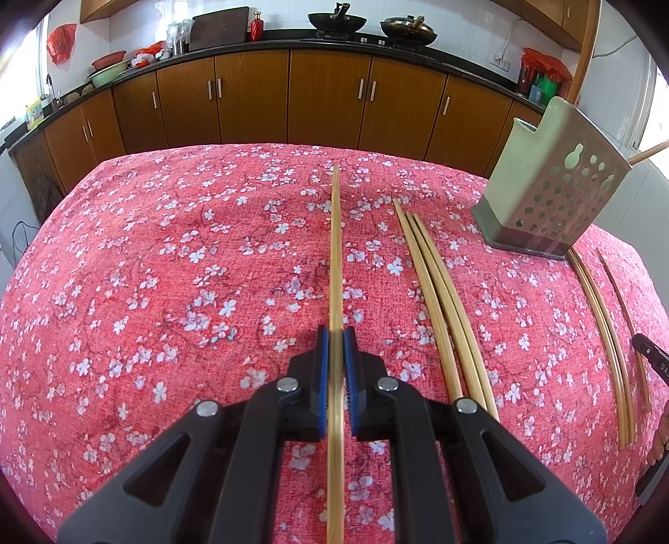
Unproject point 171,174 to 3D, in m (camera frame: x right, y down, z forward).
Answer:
(-0.168, -0.103, 0.215)

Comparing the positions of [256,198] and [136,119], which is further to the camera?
[136,119]

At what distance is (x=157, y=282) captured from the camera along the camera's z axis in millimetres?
137

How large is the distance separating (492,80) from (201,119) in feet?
6.363

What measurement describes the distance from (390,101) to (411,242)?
1.216 m

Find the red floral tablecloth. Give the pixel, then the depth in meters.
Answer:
[167,293], 0.133 meters

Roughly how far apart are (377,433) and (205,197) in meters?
0.208

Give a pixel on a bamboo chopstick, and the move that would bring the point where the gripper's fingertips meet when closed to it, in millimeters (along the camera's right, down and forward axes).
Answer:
(335,250), offset (2, -49, 32)

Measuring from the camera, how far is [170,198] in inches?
7.44

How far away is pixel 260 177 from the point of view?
217mm

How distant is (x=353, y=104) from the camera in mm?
1072

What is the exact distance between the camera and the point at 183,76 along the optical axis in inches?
34.28

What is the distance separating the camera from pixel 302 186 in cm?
21.2

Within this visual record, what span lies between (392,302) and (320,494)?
0.111 metres

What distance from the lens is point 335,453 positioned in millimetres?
90

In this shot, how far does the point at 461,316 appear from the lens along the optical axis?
141 mm

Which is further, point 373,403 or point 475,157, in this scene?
point 475,157

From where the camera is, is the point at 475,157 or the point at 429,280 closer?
the point at 429,280

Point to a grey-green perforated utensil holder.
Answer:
(548, 196)

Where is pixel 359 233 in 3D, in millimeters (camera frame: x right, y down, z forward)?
(19, -28, 181)
